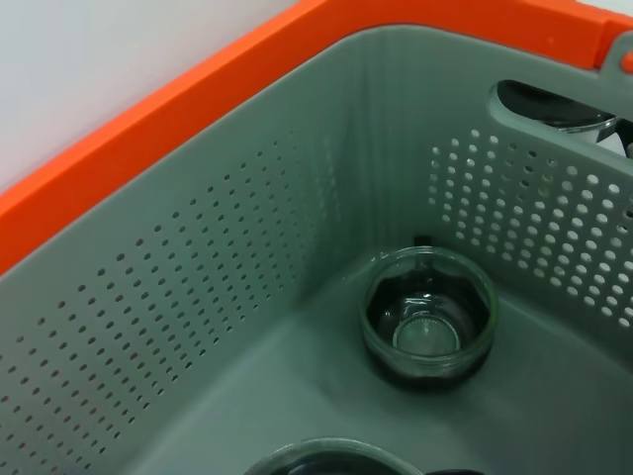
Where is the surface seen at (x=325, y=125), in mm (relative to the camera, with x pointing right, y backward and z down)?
(9, -309, -60)

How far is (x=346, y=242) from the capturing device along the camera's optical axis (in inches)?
15.15

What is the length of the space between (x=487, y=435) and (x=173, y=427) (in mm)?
174

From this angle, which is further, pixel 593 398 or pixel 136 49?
pixel 593 398

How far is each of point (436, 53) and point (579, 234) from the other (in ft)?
0.377

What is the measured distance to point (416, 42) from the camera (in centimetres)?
28.7

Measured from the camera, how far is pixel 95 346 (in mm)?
274

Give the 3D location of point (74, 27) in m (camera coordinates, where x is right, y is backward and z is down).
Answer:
(-0.084, -0.218, -0.077)

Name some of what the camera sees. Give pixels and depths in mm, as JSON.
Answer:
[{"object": "bin", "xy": [198, 328], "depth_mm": 323}]

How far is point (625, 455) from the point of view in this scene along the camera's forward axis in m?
0.308

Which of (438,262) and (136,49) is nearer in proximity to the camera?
(136,49)

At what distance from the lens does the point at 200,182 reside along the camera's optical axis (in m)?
0.269

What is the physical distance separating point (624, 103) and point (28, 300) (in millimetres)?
248

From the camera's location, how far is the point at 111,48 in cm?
23.2

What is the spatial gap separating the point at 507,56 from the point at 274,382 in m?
0.218

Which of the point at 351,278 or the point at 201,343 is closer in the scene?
the point at 201,343

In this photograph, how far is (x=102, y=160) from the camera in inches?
9.01

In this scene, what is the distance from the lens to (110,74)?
23.7cm
